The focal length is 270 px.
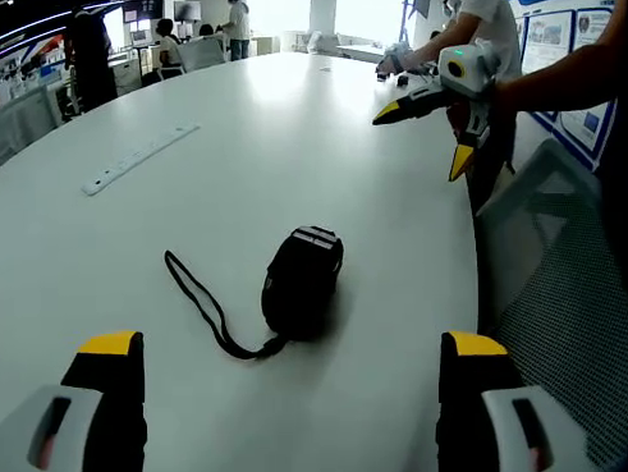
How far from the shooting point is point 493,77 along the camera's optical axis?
0.259 meters

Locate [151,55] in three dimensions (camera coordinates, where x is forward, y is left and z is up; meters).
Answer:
(2.524, 2.182, 2.374)

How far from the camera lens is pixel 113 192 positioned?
1.135 feet

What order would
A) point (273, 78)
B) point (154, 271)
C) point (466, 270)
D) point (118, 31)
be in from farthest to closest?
point (118, 31), point (273, 78), point (466, 270), point (154, 271)

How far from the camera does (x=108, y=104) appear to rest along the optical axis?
0.706 metres

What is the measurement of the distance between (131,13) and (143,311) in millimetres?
3928

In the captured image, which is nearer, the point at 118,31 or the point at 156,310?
the point at 156,310

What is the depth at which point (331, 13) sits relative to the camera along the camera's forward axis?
4.151 metres

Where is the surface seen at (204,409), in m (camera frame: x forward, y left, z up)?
(0.171, 0.085, -0.142)

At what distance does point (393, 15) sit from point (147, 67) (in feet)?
15.045

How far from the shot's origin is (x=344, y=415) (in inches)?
7.16

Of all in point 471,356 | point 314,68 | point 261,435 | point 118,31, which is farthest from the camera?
point 118,31

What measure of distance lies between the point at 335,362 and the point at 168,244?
226 millimetres

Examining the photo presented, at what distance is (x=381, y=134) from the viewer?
1.903 ft

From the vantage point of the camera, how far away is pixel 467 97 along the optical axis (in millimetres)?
290

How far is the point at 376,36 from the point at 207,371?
5.952m

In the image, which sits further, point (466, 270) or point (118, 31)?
point (118, 31)

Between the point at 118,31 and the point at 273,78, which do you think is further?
the point at 118,31

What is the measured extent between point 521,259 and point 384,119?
275 millimetres

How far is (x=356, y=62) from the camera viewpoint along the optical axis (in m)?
1.591

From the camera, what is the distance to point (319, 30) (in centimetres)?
446.3

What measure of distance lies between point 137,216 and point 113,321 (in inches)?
6.39

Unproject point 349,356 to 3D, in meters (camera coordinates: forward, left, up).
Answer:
(0.221, -0.032, -0.107)
